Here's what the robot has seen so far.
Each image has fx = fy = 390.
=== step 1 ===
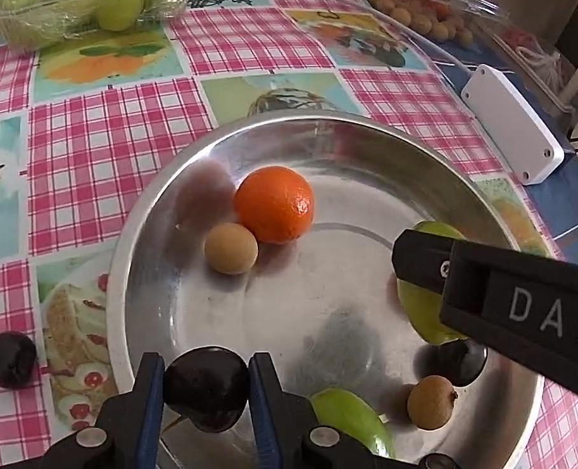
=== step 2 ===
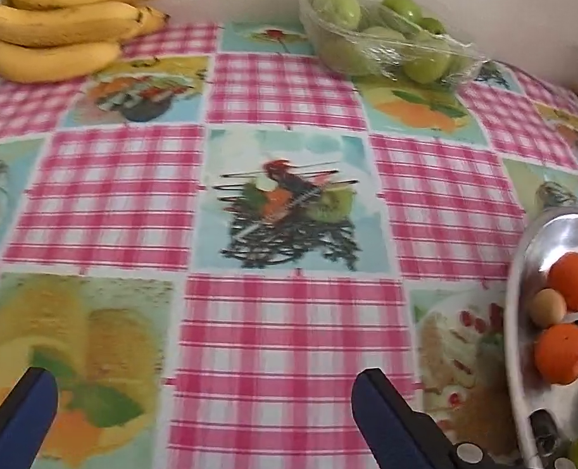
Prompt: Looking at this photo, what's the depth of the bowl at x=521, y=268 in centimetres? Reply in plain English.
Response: The bowl at x=521, y=268 sits about 19.7 cm away.

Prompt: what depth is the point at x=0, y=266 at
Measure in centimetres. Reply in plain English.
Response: Its depth is about 19.3 cm.

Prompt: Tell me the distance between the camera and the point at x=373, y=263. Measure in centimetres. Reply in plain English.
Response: Around 22.6 cm.

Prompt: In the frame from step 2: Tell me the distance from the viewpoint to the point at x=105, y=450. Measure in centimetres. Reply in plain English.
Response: 14.6 cm, roughly.

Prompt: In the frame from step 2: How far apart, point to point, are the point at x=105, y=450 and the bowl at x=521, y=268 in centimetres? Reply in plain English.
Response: Estimated: 24.1 cm.

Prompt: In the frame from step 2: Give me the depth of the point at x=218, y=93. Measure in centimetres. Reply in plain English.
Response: Maybe 30.4 cm.

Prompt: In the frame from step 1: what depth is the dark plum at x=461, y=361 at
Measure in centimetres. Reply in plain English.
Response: That's 18.1 cm.

